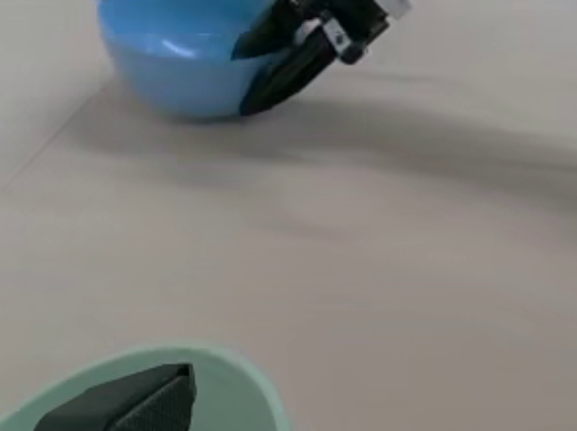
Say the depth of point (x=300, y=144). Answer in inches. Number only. 19
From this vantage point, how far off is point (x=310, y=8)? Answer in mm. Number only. 449
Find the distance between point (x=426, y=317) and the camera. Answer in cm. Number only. 35
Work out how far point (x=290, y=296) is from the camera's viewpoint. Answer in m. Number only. 0.37
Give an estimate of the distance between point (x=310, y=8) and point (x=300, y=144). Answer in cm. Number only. 8
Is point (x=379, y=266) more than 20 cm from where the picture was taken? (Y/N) Y
